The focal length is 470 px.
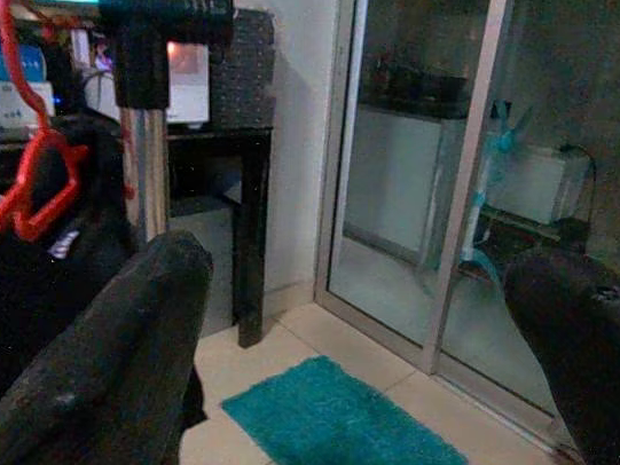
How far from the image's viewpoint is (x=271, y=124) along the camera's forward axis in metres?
1.152

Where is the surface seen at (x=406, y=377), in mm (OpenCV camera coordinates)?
(271, 405, 1287)

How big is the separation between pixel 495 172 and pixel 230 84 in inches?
25.85

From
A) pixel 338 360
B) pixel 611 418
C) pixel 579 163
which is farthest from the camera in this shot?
pixel 338 360

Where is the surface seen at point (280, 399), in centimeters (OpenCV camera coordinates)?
(-7.2, 41.5, 116.3)

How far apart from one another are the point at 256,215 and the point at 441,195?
49.8cm

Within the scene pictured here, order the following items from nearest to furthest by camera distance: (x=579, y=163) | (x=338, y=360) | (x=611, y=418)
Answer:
1. (x=611, y=418)
2. (x=579, y=163)
3. (x=338, y=360)

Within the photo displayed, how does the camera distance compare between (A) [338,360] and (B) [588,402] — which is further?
(A) [338,360]

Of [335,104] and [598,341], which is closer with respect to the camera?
[598,341]

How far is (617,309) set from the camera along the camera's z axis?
0.068 m

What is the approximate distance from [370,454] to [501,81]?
899 mm

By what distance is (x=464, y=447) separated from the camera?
1100mm

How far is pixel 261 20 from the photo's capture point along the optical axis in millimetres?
1056

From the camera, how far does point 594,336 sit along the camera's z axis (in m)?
0.071

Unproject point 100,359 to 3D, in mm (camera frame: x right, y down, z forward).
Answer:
(-28, 17, 63)

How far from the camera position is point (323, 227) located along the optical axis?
1.496 metres

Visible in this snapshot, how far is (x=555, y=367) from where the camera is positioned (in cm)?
8.3

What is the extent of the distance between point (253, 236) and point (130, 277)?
1169 millimetres

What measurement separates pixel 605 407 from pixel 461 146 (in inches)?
45.76

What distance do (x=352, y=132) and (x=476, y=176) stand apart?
16.81 inches

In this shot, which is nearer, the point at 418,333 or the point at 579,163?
the point at 579,163

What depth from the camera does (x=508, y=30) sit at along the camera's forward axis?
0.994 m

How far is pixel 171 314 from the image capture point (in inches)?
3.07
